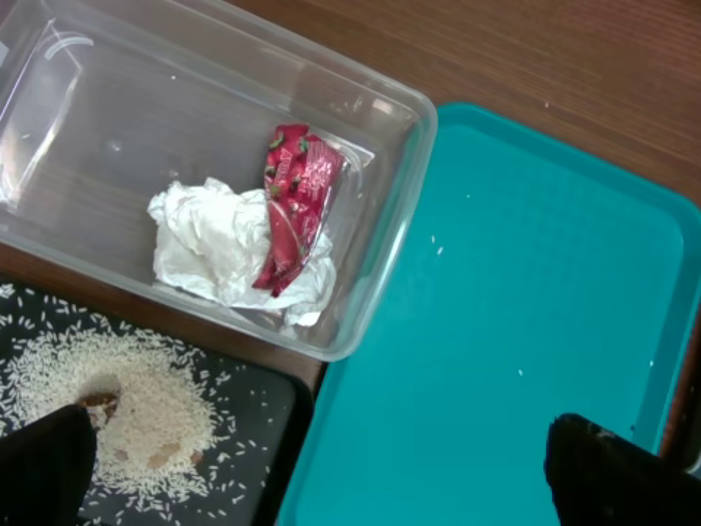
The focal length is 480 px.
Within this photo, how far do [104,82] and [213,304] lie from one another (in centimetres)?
20.7

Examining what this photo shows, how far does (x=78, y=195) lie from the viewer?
360mm

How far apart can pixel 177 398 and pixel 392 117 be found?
26.8cm

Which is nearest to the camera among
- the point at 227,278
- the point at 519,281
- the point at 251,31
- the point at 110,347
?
the point at 251,31

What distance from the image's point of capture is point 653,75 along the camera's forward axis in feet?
1.56

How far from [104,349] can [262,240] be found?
151 millimetres

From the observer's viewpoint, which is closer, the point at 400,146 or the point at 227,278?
the point at 227,278

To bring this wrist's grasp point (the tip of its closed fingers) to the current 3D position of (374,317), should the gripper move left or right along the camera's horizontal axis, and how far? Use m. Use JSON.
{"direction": "right", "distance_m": 0.026}

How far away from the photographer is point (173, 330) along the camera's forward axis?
36.9 cm

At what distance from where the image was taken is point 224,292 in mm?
330

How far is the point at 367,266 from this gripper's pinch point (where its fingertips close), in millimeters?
259

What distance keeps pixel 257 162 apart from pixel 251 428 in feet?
0.71

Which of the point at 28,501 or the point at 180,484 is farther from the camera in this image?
the point at 180,484

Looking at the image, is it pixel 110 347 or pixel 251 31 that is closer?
pixel 251 31

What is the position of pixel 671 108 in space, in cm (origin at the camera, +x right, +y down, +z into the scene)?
(31.1, -15.0, 47.7)

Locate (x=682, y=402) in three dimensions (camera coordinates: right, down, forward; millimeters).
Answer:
(307, 129, 454)

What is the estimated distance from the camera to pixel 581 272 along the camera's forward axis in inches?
17.37

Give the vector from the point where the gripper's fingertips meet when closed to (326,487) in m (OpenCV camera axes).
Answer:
(-0.013, 0.148, 0.289)

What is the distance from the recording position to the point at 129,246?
36.5 centimetres

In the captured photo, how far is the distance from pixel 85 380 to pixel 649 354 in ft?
1.60

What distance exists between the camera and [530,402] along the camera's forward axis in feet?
1.39

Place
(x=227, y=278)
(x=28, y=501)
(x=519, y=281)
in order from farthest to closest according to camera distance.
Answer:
(x=519, y=281) → (x=227, y=278) → (x=28, y=501)

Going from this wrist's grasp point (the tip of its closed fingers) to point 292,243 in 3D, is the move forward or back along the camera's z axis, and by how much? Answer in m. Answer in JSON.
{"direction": "forward", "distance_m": 0.243}

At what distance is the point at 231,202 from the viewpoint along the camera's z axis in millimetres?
344

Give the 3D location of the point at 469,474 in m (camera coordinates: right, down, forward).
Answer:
(0.101, 0.179, 0.407)

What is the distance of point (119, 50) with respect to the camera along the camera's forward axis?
37.1 cm

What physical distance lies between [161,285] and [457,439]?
0.896ft
